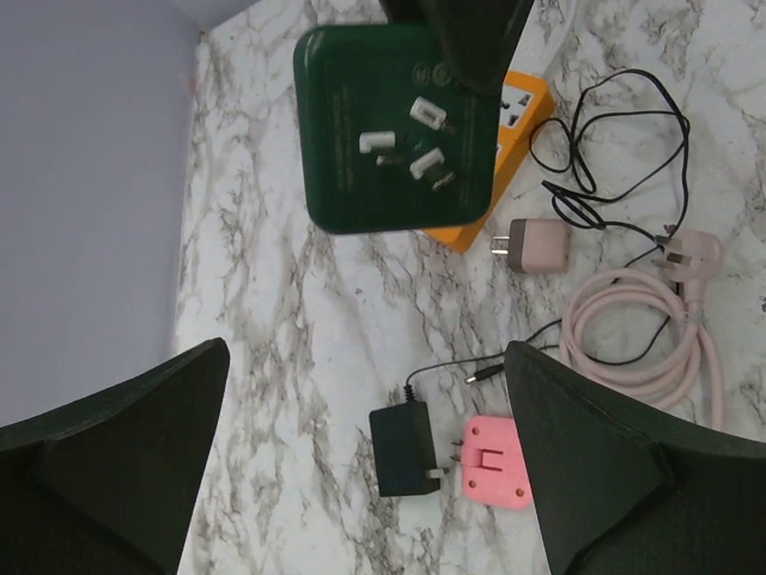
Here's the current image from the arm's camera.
Question: A point further along the ray from the orange power strip past the black adapter lies on which side of the black adapter, left or right?
Answer: left

Question: Would it be false to say the black adapter is to the right of the orange power strip from the camera's view?
Answer: yes

